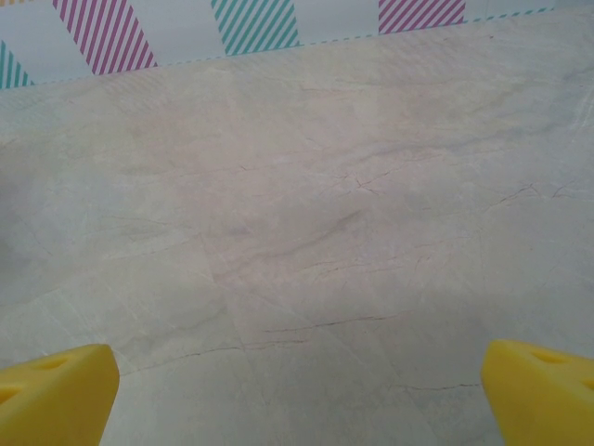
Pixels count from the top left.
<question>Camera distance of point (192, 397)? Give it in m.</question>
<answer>~0.167 m</answer>
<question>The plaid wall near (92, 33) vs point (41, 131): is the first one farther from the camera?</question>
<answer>yes</answer>
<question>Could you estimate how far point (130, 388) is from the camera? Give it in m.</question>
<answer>~0.174 m</answer>
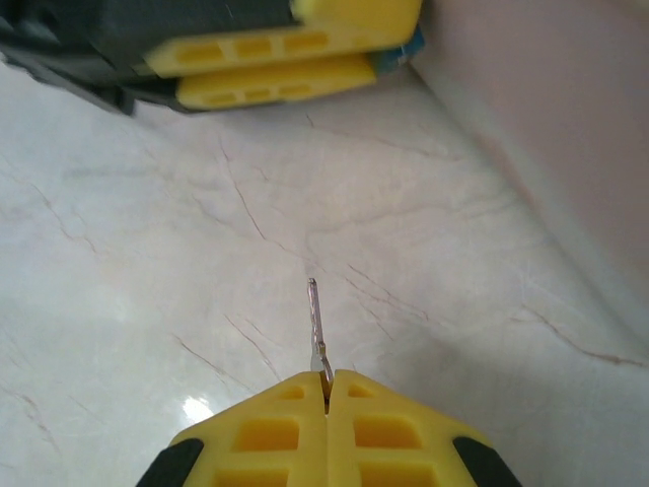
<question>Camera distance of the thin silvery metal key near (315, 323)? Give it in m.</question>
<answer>~0.129 m</answer>
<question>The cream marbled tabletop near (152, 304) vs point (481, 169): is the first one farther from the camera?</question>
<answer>yes</answer>
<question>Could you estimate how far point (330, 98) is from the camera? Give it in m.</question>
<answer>~0.165 m</answer>
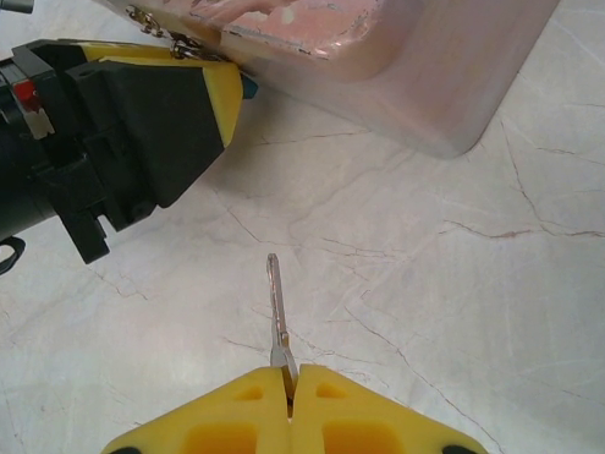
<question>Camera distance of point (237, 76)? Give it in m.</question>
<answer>~0.214 m</answer>
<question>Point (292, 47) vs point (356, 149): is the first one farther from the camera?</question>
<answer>no</answer>
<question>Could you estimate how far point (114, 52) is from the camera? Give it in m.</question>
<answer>~0.215 m</answer>
